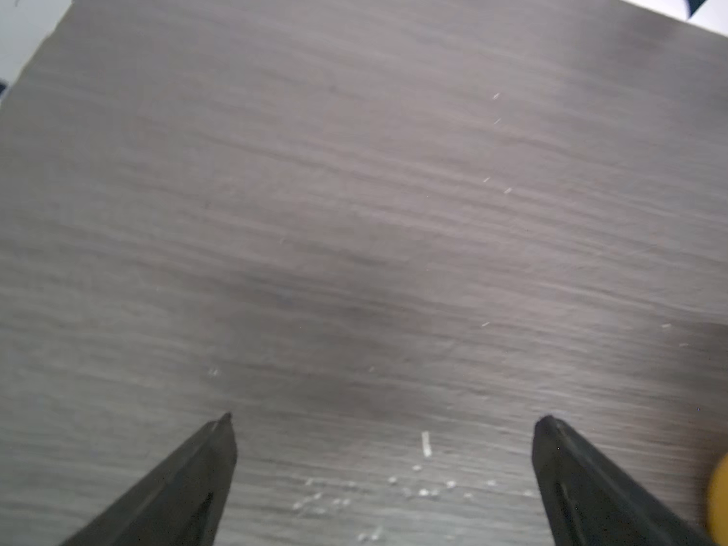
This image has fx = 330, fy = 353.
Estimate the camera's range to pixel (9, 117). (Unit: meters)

That's 0.181 meters.

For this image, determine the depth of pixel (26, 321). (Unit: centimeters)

Depth: 15.0 centimeters.

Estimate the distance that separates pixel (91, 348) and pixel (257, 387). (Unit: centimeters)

About 7.3 centimeters apart.

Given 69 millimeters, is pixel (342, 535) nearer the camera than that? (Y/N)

N

